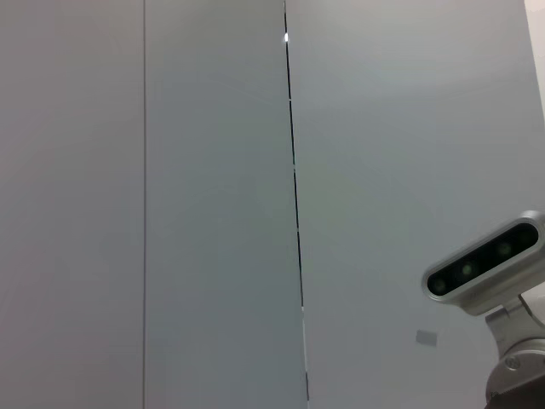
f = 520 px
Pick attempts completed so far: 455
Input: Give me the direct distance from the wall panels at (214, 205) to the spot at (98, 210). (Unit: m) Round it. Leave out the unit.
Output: 0.19
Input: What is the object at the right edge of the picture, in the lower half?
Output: A silver camera-like sensor on a mount
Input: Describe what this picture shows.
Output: Plain grey panels with thin vertical seams fill most of the view, with a silver multi-lens sensor on a bracket at the lower right.
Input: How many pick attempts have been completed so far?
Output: So far, 455 pick attempts have been completed.
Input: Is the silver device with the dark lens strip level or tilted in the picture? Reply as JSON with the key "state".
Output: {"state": "tilted"}
